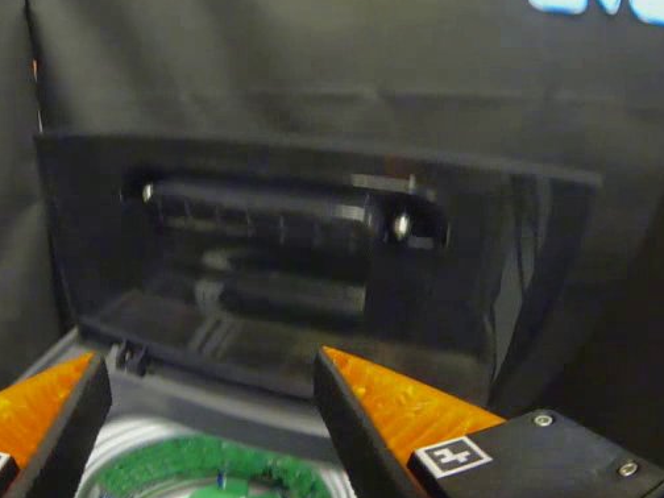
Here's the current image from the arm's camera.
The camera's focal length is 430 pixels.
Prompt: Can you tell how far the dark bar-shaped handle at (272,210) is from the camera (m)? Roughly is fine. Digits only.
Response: 0.24

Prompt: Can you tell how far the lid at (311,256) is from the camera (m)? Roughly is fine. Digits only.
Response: 0.26

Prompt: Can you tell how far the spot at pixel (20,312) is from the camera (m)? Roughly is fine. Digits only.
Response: 0.64

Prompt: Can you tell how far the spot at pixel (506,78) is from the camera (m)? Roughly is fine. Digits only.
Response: 0.65

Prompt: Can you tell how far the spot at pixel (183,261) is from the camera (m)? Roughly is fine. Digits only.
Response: 0.29

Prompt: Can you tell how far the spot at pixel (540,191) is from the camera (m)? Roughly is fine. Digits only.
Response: 0.22

